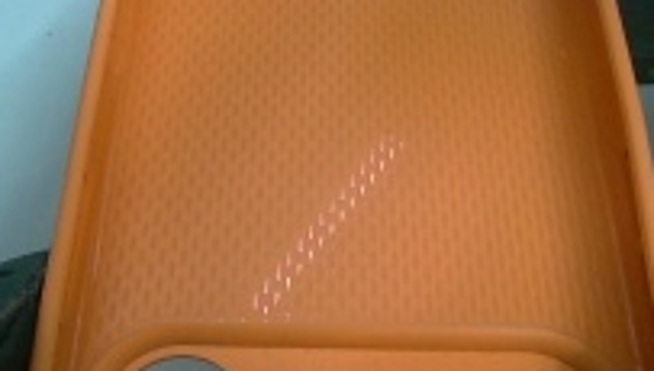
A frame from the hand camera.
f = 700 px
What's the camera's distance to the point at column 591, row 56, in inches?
4.3 in.

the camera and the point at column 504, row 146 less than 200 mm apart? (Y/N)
Y.

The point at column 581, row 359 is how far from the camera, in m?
0.086 m.

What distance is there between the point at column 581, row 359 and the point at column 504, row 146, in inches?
1.2 in.

